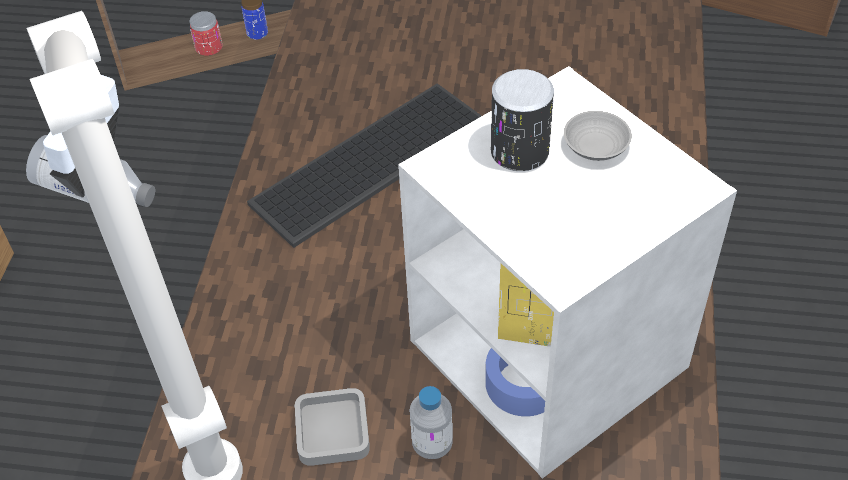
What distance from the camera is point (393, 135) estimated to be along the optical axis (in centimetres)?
195.1

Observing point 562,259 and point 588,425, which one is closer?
point 562,259

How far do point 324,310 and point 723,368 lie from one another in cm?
103.6

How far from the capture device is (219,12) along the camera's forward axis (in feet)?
10.537

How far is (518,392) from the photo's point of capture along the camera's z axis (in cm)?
155.1

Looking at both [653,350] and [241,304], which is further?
[241,304]

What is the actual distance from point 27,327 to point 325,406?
1162 millimetres

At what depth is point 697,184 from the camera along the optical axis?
4.435 feet

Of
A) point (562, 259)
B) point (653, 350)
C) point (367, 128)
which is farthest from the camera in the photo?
point (367, 128)

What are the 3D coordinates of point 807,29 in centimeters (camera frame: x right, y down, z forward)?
(107.0, -58.7, 306.9)

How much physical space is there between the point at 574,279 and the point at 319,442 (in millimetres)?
508

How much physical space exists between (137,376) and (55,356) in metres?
0.201

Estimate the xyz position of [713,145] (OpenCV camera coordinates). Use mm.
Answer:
(736, -240, 2798)

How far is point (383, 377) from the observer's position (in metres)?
1.642

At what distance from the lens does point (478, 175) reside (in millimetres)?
1373

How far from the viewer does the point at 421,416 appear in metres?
1.486

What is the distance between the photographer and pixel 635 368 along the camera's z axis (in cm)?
149.5
